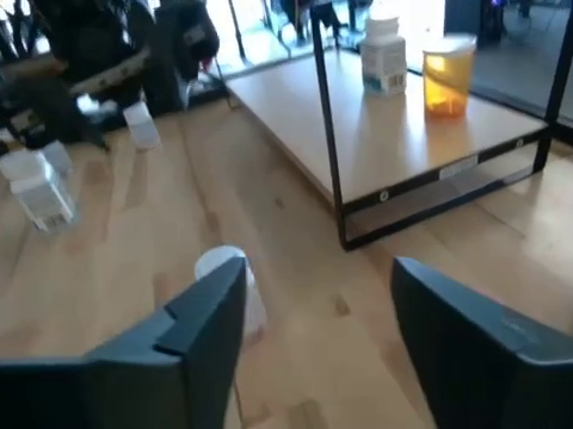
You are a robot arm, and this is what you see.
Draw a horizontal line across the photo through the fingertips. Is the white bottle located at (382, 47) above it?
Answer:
yes
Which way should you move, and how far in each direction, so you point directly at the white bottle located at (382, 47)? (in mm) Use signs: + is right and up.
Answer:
64, 73
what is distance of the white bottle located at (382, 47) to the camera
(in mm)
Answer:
332
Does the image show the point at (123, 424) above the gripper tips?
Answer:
no
